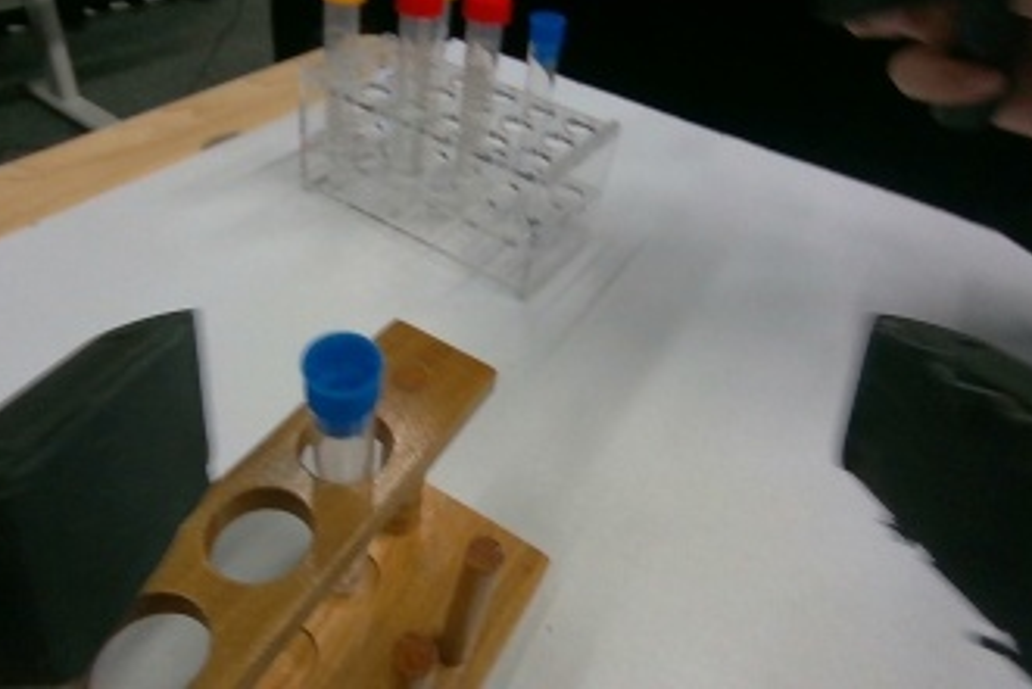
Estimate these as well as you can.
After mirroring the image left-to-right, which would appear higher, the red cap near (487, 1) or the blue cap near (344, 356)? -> the red cap
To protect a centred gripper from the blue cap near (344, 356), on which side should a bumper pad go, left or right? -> left
